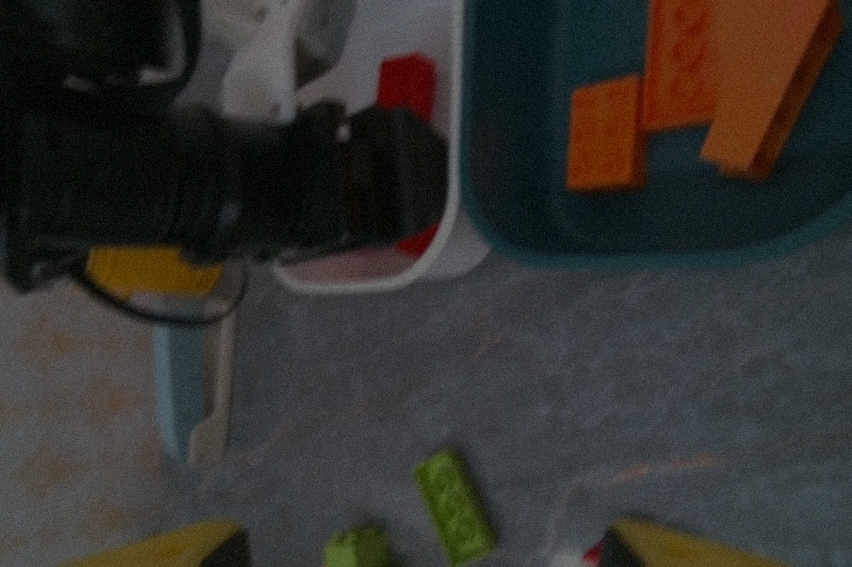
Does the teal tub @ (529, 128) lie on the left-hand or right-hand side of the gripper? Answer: Right
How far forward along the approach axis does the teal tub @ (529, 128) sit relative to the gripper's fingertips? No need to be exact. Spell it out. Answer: Nine inches
